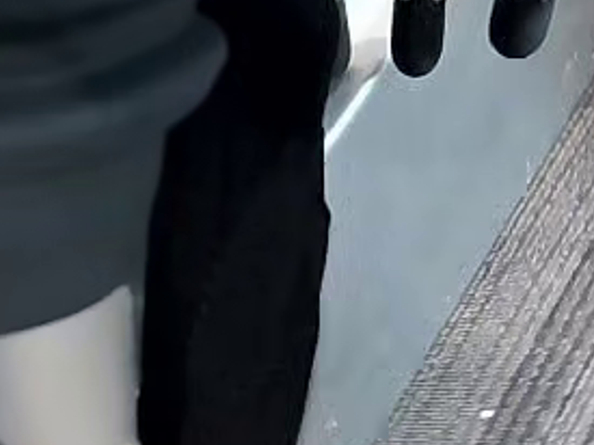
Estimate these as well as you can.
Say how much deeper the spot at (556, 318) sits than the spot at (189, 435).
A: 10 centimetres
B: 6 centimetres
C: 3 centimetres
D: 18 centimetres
D
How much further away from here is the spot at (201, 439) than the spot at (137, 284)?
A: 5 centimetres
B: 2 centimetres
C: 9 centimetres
A
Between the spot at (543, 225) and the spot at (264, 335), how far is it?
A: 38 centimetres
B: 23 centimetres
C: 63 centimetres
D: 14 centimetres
B
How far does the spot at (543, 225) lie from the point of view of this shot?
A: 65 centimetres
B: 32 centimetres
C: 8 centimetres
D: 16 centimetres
B
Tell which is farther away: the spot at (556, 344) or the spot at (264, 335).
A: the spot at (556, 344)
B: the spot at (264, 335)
A
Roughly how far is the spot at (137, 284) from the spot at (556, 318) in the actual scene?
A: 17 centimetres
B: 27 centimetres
B
